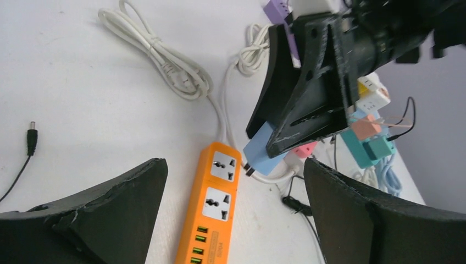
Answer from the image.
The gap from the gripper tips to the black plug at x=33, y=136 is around 0.218 meters.
